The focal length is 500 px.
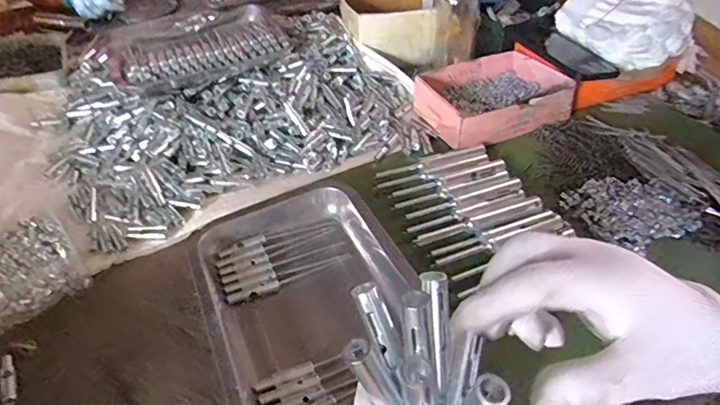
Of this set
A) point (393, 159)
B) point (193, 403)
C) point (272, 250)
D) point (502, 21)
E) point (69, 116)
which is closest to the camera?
point (193, 403)

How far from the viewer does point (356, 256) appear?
1.710 ft

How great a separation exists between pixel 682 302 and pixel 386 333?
165 millimetres

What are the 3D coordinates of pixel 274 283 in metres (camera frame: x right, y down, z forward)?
(-0.087, 0.081, 0.499)

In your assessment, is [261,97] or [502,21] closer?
[261,97]

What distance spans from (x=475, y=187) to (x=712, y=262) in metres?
0.24

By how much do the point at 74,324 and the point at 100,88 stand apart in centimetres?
39.0

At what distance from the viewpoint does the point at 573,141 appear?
0.64m

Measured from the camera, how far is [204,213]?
58.6 centimetres

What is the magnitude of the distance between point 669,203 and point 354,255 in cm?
34.9

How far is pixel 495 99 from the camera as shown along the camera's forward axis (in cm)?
71.3

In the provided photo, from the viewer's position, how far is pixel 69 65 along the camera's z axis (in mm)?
857

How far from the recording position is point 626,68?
27.19 inches

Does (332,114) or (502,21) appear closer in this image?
(332,114)

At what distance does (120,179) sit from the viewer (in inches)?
24.14

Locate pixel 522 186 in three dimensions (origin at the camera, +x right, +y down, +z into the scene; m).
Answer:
(0.188, -0.019, 0.583)

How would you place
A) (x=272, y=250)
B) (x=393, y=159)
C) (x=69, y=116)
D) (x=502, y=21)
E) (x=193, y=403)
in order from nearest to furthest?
(x=193, y=403), (x=272, y=250), (x=393, y=159), (x=69, y=116), (x=502, y=21)

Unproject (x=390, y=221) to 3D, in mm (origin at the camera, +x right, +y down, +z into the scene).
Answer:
(33, 21, 551)

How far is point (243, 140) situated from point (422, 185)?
0.24 metres

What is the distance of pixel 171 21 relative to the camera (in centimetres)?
101.4

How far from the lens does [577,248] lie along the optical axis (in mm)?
254

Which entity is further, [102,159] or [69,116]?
[69,116]

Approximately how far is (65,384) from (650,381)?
1.486 ft
